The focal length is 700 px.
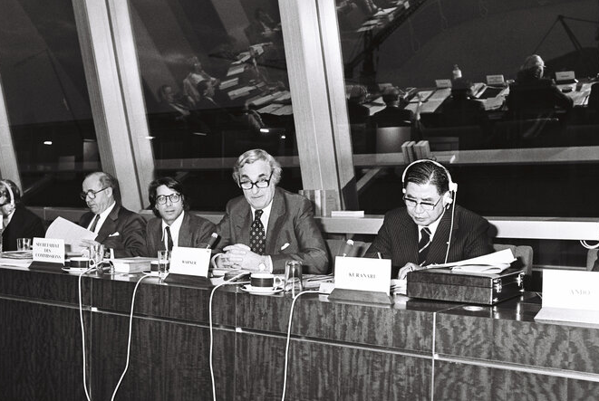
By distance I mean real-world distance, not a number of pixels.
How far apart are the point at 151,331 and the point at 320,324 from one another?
2.33ft

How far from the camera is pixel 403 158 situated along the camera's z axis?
160 inches

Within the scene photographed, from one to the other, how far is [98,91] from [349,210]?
85.5 inches

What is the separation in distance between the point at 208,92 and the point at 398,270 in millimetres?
2493

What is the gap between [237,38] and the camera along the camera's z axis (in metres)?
4.57

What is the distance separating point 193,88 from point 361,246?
214cm

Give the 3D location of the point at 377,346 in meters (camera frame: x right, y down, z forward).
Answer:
(0.22, 0.41, 1.96)

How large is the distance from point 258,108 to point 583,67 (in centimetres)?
202

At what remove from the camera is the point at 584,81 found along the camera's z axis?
3.40 m

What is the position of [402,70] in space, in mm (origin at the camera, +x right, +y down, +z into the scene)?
(589, -744, 3988)

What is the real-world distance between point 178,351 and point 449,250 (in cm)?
111

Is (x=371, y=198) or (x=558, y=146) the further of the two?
(x=371, y=198)

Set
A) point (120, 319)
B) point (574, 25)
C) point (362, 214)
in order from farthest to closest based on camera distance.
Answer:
point (362, 214), point (574, 25), point (120, 319)

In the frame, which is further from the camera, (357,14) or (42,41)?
(42,41)

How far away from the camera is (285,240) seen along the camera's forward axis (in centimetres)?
312

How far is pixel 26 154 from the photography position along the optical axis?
19.6 feet

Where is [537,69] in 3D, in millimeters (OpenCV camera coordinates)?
(1207, -666, 3554)

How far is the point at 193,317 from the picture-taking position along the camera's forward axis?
2346 mm

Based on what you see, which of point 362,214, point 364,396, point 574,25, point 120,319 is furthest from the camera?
point 362,214

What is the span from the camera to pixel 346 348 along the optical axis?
200cm

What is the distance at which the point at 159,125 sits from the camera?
515 cm

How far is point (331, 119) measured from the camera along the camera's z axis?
4248 mm

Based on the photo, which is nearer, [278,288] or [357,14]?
[278,288]
